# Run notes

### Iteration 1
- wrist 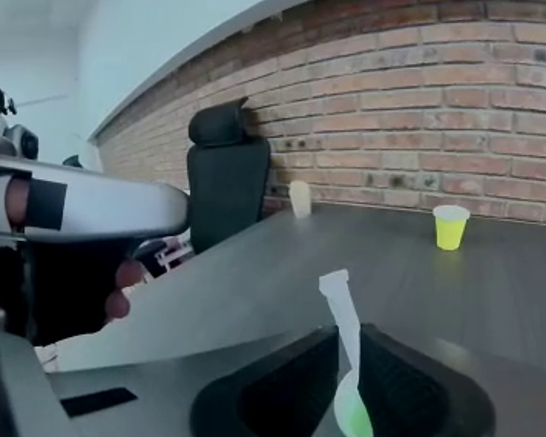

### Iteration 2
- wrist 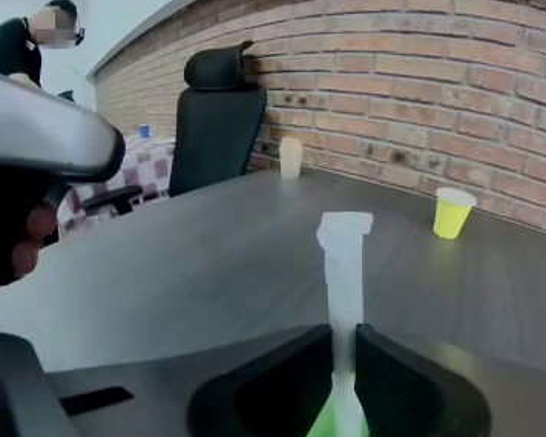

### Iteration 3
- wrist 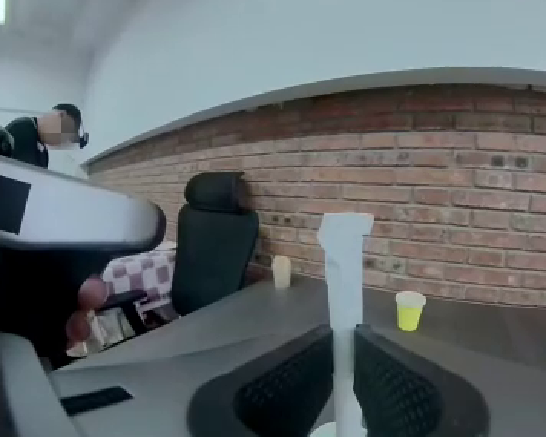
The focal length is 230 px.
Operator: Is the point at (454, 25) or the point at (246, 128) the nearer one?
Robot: Closer: the point at (454, 25)
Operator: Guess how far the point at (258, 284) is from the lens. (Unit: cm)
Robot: The depth is 79.8 cm.
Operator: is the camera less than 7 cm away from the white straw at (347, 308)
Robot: no
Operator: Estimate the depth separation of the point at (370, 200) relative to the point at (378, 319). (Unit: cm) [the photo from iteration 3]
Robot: The gap is 15.7 cm.
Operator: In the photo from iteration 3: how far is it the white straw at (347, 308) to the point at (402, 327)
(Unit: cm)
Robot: They're about 48.4 cm apart.
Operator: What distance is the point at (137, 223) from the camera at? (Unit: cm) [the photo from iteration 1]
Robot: Looks like 11.1 cm.
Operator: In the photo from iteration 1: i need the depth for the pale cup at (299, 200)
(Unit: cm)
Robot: It's 66.9 cm away.
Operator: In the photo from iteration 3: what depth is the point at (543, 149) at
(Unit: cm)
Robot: Estimated at 32.7 cm.
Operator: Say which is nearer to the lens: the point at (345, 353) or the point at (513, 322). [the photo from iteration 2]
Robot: The point at (345, 353) is nearer the lens.
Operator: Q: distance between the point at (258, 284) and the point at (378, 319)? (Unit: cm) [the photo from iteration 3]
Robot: Approximately 41.9 cm.
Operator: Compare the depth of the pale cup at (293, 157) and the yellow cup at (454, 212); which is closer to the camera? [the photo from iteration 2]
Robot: The yellow cup is closer to the camera.
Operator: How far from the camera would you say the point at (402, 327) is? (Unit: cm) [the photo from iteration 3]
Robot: 45.0 cm.
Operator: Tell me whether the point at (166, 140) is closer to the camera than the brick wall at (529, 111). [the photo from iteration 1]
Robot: no
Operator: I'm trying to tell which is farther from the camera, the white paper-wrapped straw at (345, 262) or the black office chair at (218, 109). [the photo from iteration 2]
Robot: The black office chair, it's more distant.
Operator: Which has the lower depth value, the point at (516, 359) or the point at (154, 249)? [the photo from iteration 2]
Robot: That would be the point at (516, 359).
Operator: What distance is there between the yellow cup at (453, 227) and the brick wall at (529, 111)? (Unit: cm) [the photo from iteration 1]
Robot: Approximately 36.0 cm.
